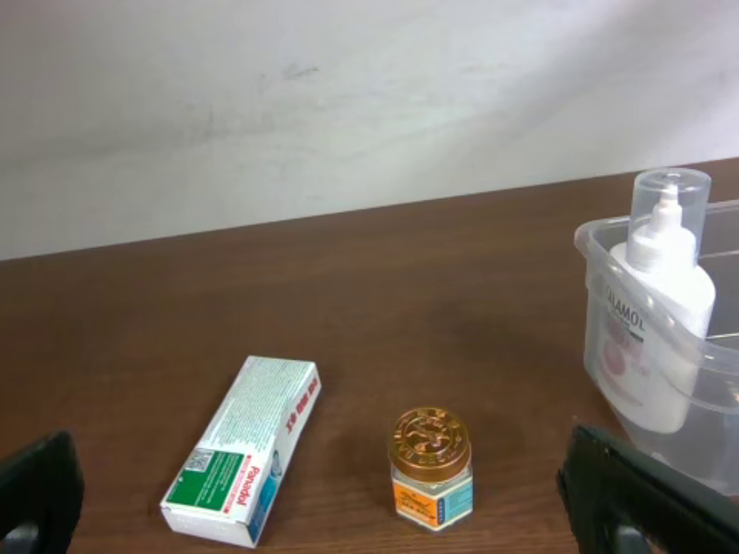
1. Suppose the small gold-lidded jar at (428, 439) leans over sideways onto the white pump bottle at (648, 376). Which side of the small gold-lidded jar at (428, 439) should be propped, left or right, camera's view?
right
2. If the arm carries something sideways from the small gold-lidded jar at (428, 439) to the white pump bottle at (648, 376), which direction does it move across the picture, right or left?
right
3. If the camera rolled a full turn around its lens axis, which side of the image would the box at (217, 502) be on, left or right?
left
